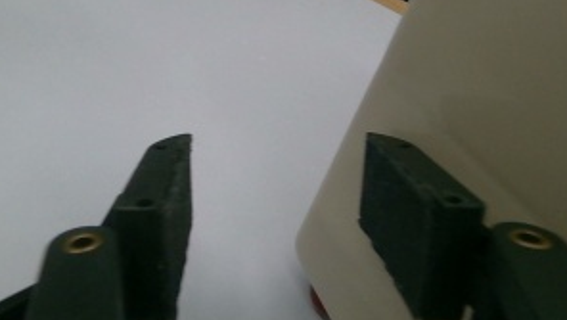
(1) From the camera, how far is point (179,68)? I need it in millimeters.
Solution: Around 259mm
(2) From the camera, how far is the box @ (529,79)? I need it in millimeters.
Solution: Around 78mm
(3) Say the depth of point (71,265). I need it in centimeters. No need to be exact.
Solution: Around 6cm
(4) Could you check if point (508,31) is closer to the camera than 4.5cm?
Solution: No
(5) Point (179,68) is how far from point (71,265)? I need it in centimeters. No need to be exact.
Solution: Around 22cm
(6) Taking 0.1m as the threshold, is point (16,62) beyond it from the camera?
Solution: Yes
